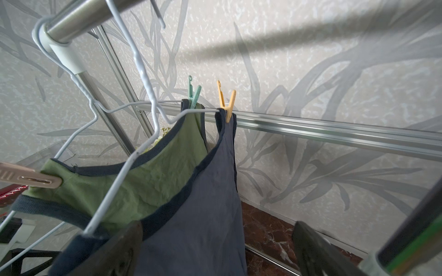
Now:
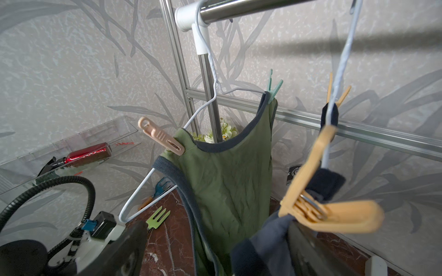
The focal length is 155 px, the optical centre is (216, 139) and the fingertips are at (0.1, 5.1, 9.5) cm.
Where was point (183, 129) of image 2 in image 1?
[52, 160]
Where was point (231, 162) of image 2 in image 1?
[150, 178]
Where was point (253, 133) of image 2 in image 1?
[174, 143]
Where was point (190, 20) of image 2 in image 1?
[45, 41]
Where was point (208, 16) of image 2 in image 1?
[58, 35]
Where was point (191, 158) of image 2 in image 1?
[75, 187]
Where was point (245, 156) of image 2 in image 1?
[169, 167]
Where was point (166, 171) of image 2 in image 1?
[30, 210]
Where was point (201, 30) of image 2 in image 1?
[62, 50]
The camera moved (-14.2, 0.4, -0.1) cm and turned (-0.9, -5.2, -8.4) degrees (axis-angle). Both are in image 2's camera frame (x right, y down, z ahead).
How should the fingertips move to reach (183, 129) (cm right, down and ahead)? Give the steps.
Match in image 1: (52, 160)
Lens distortion: small
Corrected for the turn = (52, 160) rotated by (0.9, 5.2, 8.4) degrees = (78, 135)
Shift in x = 78 − 183 = -105 px
Pixels from centre = 78 − 216 = -138 px
Depth = (focal length × move right − pixels from centre × move ahead) / shift = (155 × (-14.2) − (-138) × (-0.1)) / (-105) = (-2201 − 13.8) / (-105) = -2214.8 / (-105) = 21.1 cm
Right of the camera ≈ -4.4 cm
Down from the camera ≈ -1.2 cm
From the fingertips = (right, down, depth) − fingertips = (-4.4, -1.2, 21.1) − (0.1, 5.1, 9.5) = (-4.5, -6.3, 11.6) cm
Between the fingers? no
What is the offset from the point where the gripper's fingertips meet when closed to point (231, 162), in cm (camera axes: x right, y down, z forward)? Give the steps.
Match in image 1: (150, 178)
Lens distortion: small
Corrected for the turn = (150, 178) rotated by (0.9, 5.2, 8.4) degrees = (162, 165)
Shift in x = 162 − 231 = -69 px
Pixels from centre = 162 − 216 = -54 px
Depth = (focal length × move right − pixels from centre × move ahead) / shift = (155 × (-14.2) − (-54) × (-0.1)) / (-69) = (-2201 − 5.4) / (-69) = -2206.4 / (-69) = 32.0 cm
Right of the camera ≈ 3.2 cm
Down from the camera ≈ 4.6 cm
From the fingertips = (right, down, depth) − fingertips = (3.2, 4.6, 32.0) − (0.1, 5.1, 9.5) = (3.1, -0.5, 22.5) cm
Between the fingers? no
